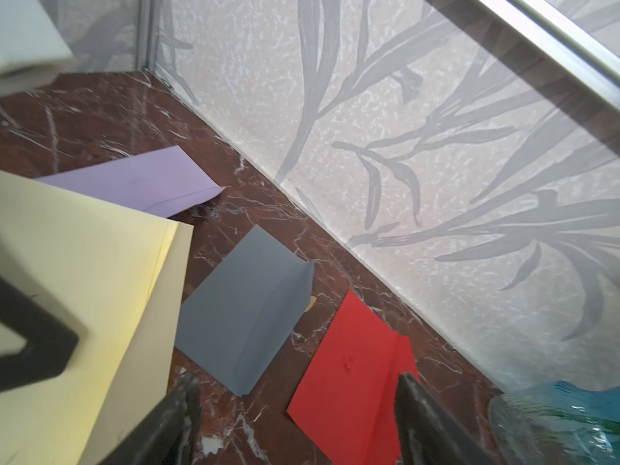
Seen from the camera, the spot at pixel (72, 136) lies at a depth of 36.3 cm.
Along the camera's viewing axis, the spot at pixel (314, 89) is 47.0 cm out.
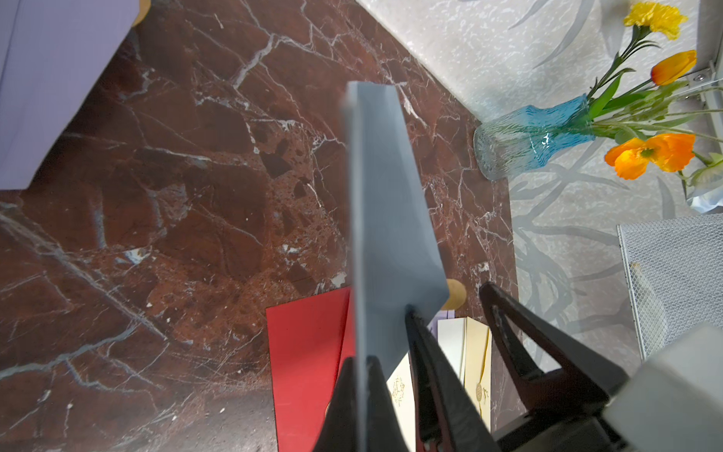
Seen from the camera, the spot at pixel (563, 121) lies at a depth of 48.3 cm.
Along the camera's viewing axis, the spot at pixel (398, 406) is 32.0 cm out.
